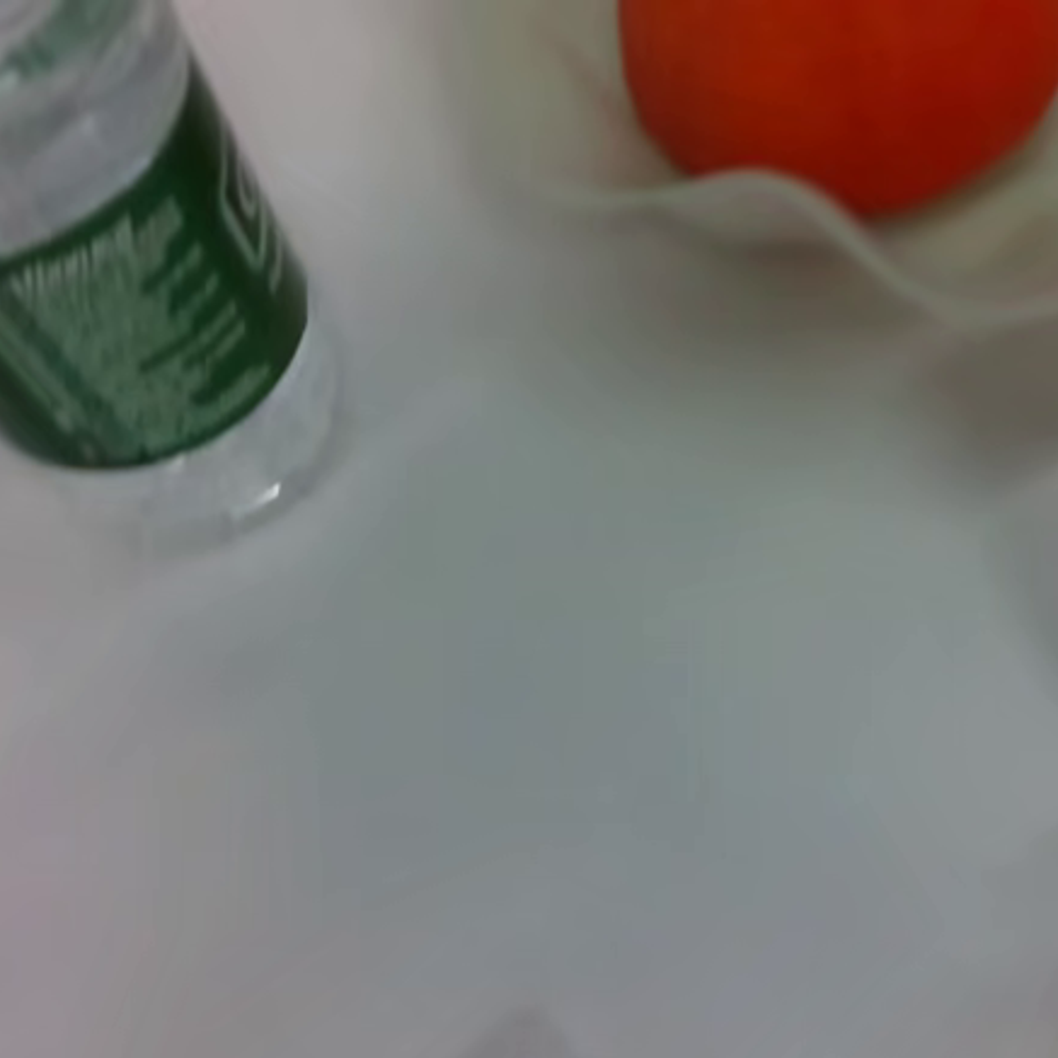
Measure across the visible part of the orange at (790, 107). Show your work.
Physical size ≈ 7.5 cm
Edges: (637, 107), (1047, 107)
Size in the image = 1047 − 637 = 410 px
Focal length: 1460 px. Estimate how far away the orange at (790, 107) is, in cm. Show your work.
Depth = focal length × physical size / size in the image = 1460 × 7.5 / 410 = 26.7 cm
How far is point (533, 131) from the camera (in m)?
0.307
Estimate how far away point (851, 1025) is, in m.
0.219
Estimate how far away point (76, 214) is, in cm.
19.5
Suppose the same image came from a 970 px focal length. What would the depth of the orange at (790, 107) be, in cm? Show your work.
Depth = focal length × physical size / size in the image = 970 × 7.5 / 410 = 17.7 cm
